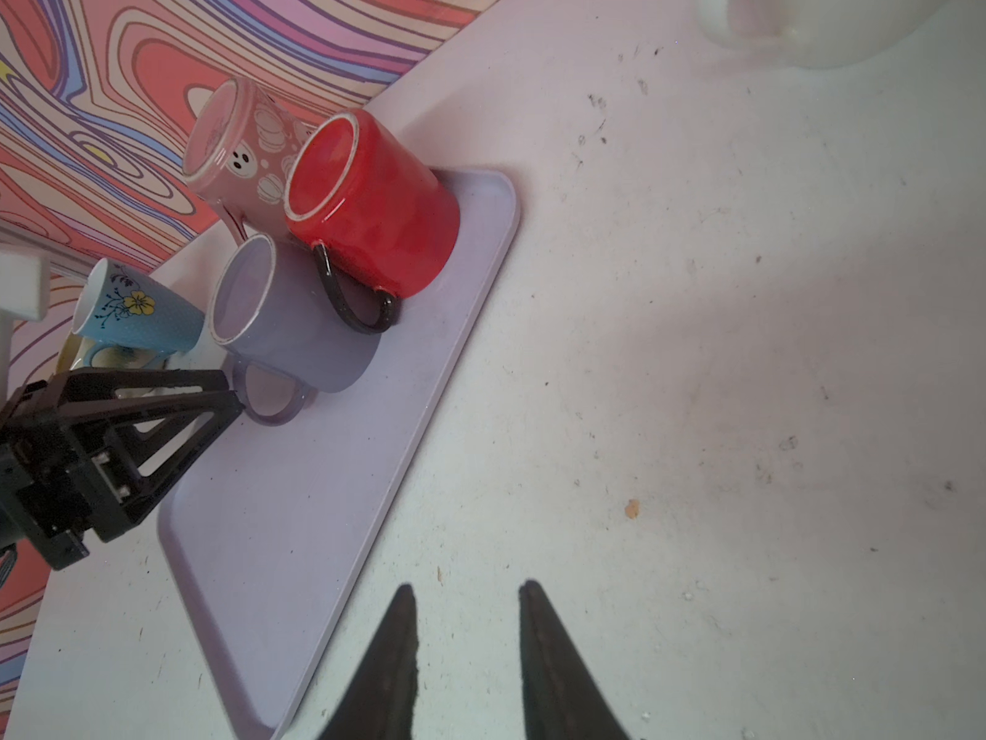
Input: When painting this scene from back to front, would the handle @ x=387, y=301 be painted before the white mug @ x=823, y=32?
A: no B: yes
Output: B
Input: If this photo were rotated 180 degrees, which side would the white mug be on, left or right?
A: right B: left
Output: B
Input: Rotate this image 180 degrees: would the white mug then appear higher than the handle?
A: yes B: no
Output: B
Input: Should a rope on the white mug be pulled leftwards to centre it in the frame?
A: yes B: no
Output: A
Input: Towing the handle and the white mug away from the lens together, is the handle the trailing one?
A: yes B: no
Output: B
